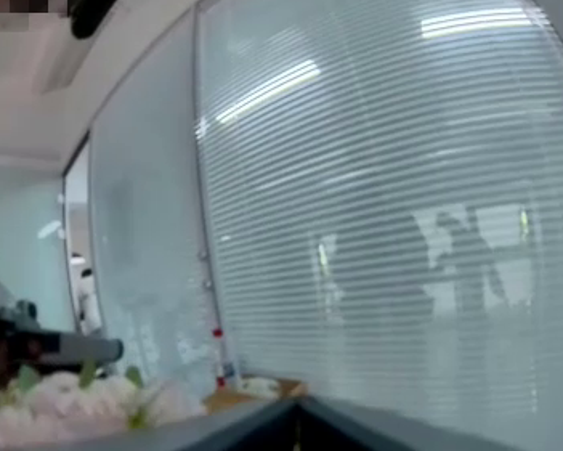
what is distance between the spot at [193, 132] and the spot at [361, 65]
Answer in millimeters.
About 597 millimeters.
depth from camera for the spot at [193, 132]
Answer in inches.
About 34.1 inches.
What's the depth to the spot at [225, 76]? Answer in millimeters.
About 814 millimeters.
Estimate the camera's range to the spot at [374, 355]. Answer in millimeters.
About 471 millimeters.
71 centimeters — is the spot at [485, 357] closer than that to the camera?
Yes.
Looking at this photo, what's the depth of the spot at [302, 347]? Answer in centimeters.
About 56.8 centimeters.
